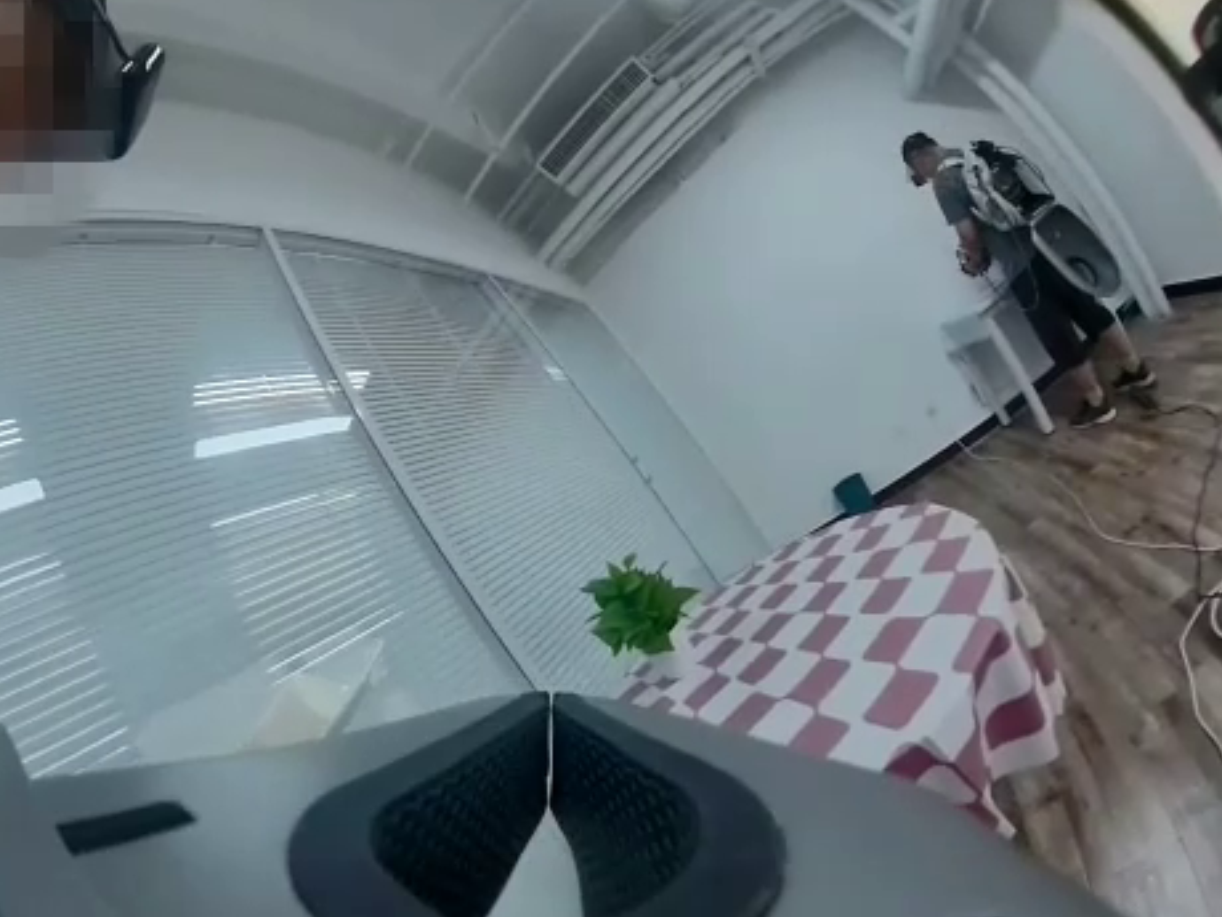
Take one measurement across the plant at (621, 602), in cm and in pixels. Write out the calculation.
Actual span ≈ 18.6 cm
Endpoints: (585, 585), (674, 628)
Span in the image = √((674 − 585)² + (628 − 585)²) = 99 px
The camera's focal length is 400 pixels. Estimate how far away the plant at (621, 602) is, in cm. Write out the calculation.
Depth = focal length × actual span / span in the image = 400 × 18.6 / 99 = 75.2 cm
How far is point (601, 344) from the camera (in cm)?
246.1
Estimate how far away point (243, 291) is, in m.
0.805
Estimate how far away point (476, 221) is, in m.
2.199
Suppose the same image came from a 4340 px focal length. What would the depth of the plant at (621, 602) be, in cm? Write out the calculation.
Depth = focal length × actual span / span in the image = 4340 × 18.6 / 99 = 815.4 cm
